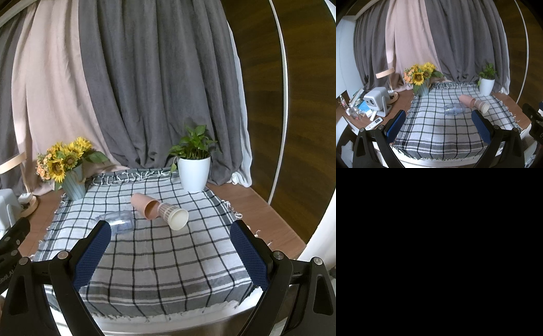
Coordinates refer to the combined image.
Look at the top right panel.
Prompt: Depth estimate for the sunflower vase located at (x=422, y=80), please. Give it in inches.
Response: I'd estimate 20.7 in.

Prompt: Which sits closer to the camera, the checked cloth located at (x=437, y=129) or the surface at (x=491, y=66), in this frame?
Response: That's the checked cloth located at (x=437, y=129).

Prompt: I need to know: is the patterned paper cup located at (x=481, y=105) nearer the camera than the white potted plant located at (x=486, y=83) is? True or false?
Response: true

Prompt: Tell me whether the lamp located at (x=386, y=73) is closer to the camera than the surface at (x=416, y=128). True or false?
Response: false

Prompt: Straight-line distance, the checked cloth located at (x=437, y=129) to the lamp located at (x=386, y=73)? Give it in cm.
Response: They're about 52.1 cm apart.

